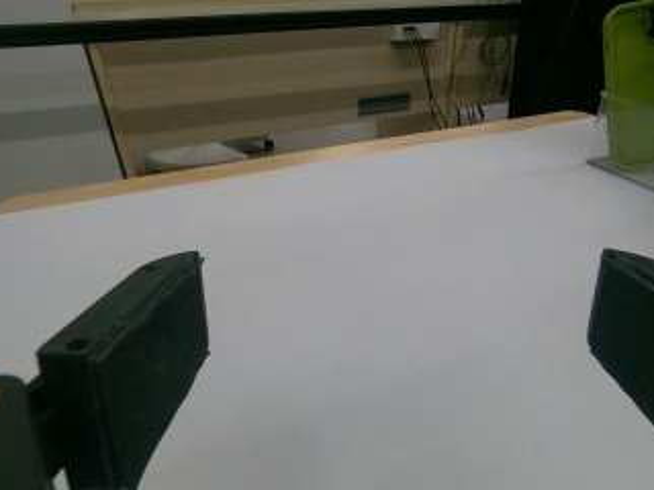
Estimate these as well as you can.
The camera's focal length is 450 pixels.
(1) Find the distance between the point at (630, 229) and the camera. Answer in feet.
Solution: 1.1
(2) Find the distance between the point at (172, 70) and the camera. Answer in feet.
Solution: 4.4
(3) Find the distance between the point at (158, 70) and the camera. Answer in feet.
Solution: 4.3
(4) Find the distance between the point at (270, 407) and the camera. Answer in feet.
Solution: 0.7
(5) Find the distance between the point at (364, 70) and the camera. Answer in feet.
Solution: 5.0
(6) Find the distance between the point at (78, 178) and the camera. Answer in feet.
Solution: 4.5
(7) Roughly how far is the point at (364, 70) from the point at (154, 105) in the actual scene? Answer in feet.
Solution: 2.3
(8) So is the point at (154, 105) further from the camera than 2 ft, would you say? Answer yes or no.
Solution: yes
